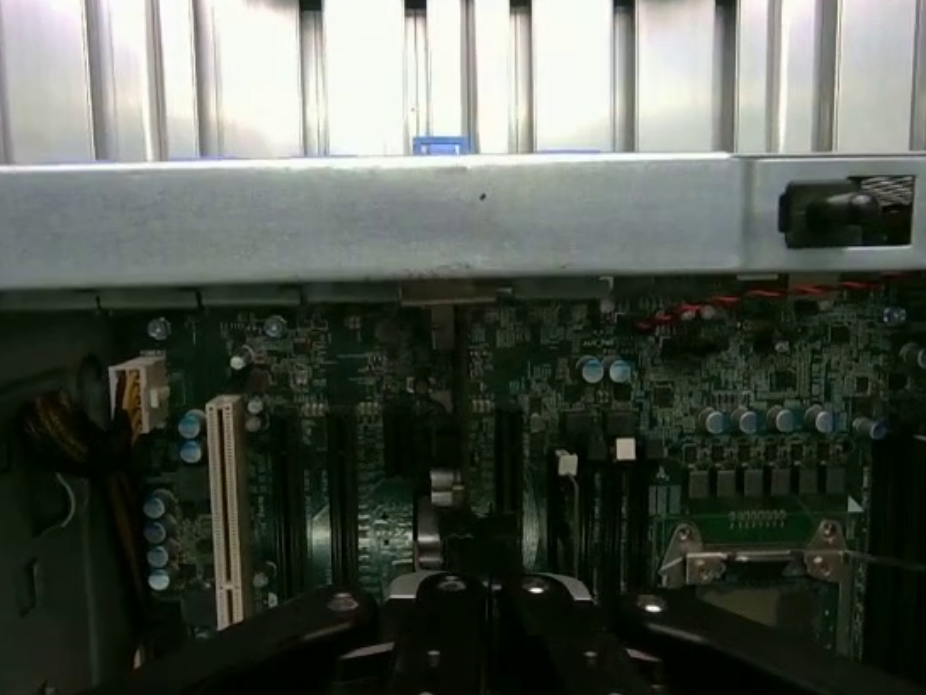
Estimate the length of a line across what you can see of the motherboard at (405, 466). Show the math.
Physical size: about 27.3 cm
Edge pixels: (145, 466), (872, 466)
Size in pixels = 872 - 145 = 727 px
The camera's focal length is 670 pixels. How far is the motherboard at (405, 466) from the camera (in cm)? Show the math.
Distance = focal length * physical size / size in pixels = 670 * 27.3 / 727 = 25.2 cm
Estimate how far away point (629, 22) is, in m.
0.256
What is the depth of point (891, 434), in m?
0.250
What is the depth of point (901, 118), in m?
0.260
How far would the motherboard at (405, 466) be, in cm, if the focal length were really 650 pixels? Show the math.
Distance = focal length * physical size / size in pixels = 650 * 27.3 / 727 = 24.4 cm
